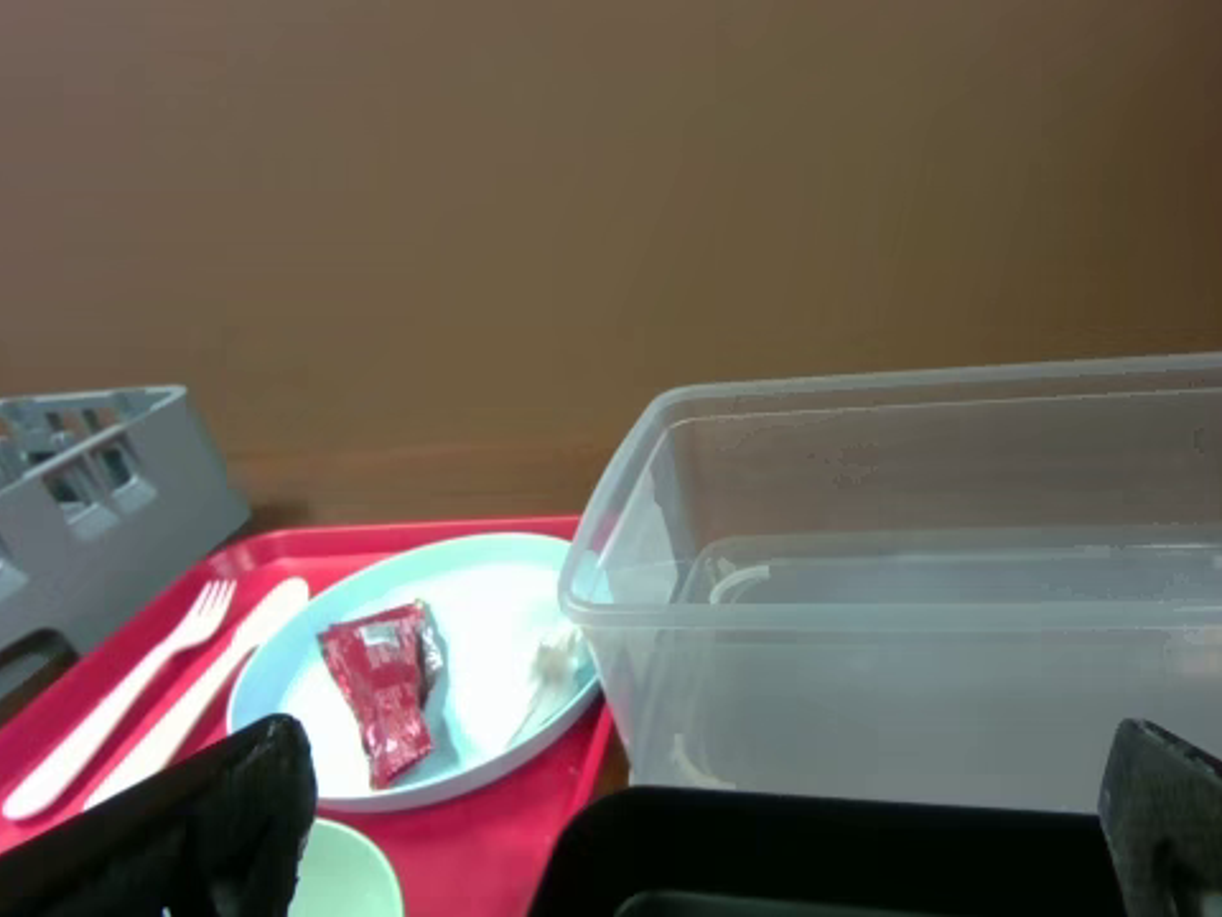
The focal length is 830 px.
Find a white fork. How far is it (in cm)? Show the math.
Position in the image: (72, 752)
Endpoints: (12, 819), (233, 586)
Size in pixels = √((233 - 12)² + (819 - 586)²) = 321 px
Actual size ≈ 15.4 cm
Depth = focal length · actual size / size in pixels = 830 · 15.4 / 321 = 39.8 cm
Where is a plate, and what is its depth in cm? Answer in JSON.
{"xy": [479, 576], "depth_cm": 45.4}
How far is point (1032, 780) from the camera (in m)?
0.25
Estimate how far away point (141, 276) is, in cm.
63.4
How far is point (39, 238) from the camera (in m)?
0.63
